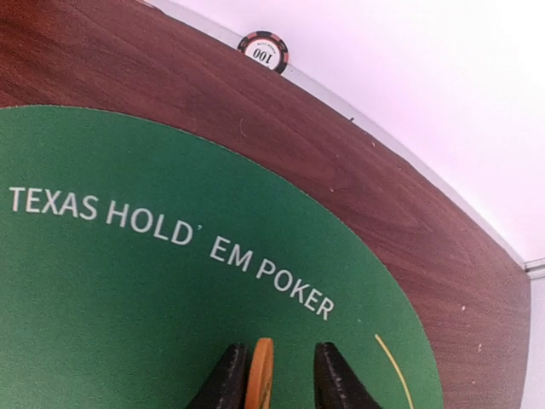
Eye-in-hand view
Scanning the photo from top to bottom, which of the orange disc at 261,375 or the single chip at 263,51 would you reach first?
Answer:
the single chip
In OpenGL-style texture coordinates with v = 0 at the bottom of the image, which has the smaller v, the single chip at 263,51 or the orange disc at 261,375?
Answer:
the orange disc
